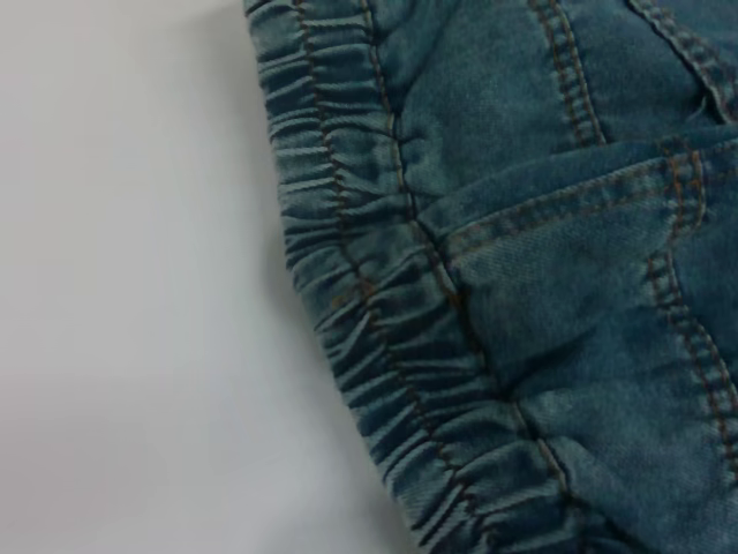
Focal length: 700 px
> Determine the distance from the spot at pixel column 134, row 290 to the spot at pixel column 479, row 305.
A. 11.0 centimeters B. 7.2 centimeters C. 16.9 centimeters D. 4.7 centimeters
A.
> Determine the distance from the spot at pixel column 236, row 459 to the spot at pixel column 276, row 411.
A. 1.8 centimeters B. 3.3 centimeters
A.
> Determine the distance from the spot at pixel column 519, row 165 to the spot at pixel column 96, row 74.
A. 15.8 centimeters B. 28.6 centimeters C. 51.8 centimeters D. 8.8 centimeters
A.
